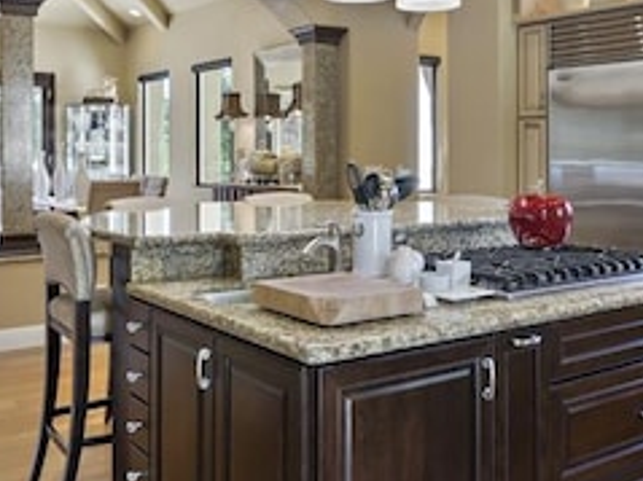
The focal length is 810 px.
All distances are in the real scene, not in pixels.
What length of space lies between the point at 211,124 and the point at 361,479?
27.2 ft

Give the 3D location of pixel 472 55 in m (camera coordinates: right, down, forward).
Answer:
(0.95, -1.19, 5.12)

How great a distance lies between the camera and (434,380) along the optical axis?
1948mm

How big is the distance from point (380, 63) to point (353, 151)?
0.79 metres

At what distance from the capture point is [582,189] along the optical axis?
4618 mm

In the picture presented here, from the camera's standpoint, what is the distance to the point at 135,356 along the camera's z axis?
2504 mm

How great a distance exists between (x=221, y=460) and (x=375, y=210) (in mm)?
810

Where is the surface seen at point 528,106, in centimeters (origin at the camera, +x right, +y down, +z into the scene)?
(125, -83, 494)

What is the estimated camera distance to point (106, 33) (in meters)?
11.3

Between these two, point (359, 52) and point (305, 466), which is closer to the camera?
point (305, 466)

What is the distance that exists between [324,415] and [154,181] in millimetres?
8321

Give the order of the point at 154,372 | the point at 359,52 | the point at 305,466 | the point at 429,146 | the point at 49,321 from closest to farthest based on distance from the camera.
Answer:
the point at 305,466
the point at 154,372
the point at 49,321
the point at 359,52
the point at 429,146

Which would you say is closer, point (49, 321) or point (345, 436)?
point (345, 436)

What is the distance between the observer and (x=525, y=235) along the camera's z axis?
2.92 meters

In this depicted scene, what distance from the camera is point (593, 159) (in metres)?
4.56

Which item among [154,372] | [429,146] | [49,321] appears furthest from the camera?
[429,146]

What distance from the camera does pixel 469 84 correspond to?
5183 millimetres

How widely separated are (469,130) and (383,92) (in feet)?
5.70

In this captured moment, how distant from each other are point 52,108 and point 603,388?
9.98 metres

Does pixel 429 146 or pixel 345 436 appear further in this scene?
pixel 429 146

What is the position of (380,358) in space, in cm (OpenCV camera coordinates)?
(13, 25, 184)

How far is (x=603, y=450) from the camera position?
238 cm

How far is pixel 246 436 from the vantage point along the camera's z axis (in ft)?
6.49
